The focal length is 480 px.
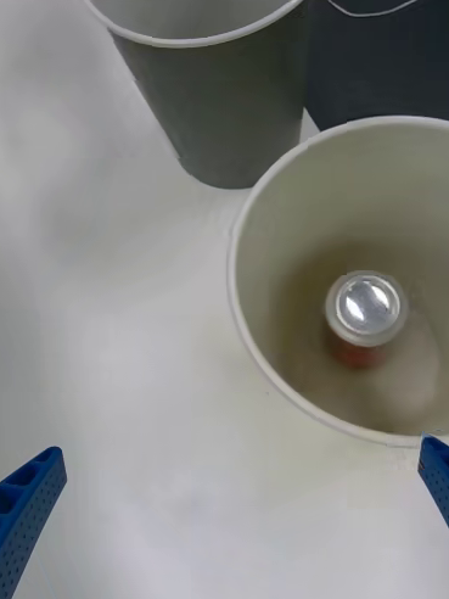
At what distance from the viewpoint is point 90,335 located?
1.789 feet

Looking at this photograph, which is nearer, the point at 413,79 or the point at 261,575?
the point at 261,575

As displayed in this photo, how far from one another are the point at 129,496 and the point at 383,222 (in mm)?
353

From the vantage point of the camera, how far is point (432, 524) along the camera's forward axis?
0.42m

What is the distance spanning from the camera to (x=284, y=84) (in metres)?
0.44

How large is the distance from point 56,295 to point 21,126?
0.894ft

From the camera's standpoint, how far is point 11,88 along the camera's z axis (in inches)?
27.92

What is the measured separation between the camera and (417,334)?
1.561 ft

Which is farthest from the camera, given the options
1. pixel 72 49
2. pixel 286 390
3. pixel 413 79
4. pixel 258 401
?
pixel 72 49

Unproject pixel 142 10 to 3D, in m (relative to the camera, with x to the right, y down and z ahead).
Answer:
(-0.077, -0.276, 0.467)

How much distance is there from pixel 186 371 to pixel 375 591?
0.28 metres

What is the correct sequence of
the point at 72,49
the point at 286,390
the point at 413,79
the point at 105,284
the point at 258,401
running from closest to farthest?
the point at 286,390 < the point at 258,401 < the point at 105,284 < the point at 413,79 < the point at 72,49

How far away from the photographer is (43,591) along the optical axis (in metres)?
0.45

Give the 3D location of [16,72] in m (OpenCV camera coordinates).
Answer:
(-0.304, -0.332, 0.721)

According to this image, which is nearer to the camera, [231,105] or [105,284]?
[231,105]

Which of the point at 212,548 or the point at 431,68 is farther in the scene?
the point at 431,68

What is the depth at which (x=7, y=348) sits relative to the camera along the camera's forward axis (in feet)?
1.80

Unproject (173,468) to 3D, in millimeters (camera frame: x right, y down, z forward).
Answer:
(-51, 170, 478)

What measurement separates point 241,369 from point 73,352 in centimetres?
19.0

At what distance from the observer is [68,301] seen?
565 mm

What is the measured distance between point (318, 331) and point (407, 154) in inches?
8.26

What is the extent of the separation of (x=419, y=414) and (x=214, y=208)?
0.33 meters

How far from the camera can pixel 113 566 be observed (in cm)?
44.8
